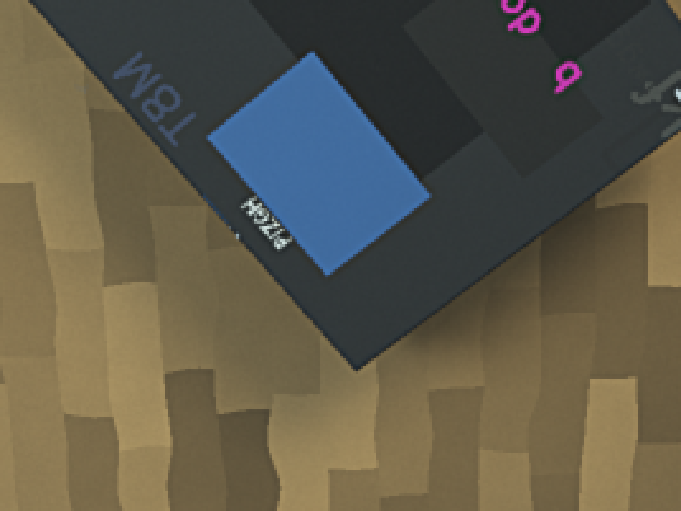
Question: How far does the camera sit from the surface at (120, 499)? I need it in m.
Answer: about 0.251 m

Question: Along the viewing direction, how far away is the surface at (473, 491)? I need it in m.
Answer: about 0.252 m

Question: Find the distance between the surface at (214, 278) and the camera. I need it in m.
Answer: about 0.234 m

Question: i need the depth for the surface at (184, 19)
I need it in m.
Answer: about 0.190 m

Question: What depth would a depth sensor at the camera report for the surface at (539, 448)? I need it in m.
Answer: about 0.249 m

